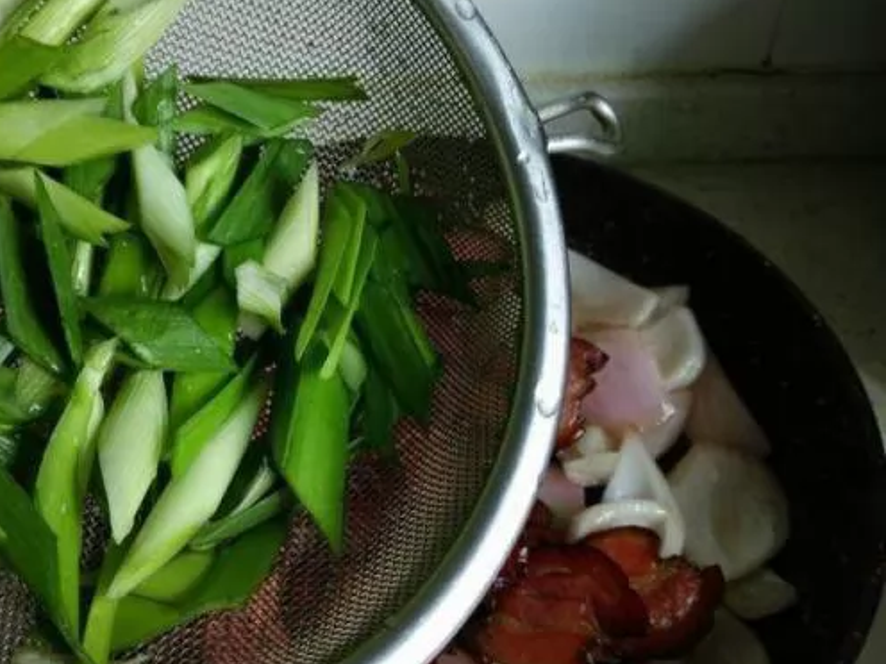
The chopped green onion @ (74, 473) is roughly 13 millimeters across.
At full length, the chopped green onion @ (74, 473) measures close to 72 millimeters.
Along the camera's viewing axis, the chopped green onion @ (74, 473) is 505 millimeters out.
